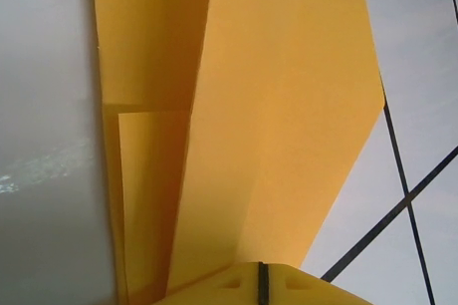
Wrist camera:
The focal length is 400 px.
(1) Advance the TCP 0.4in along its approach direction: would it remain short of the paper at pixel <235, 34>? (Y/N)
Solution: Y.
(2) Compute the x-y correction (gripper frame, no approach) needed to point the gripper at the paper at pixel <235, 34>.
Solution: Left by 0.3in / up by 2.1in.
